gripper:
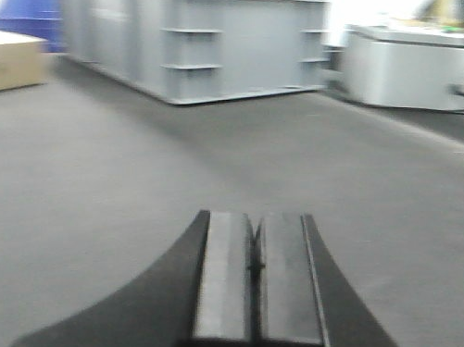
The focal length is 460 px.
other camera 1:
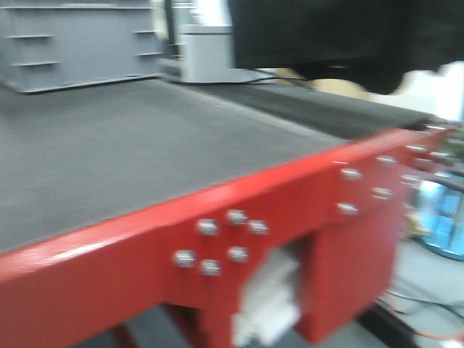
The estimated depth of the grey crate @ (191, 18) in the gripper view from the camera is 79 cm.
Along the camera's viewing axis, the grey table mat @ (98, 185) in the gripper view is 50 cm out.
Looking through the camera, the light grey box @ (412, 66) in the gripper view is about 89 cm away.
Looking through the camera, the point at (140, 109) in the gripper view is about 80 cm away.
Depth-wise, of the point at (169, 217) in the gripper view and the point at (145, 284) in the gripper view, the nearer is the point at (145, 284) in the gripper view.
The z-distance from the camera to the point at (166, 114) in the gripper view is 78 cm.
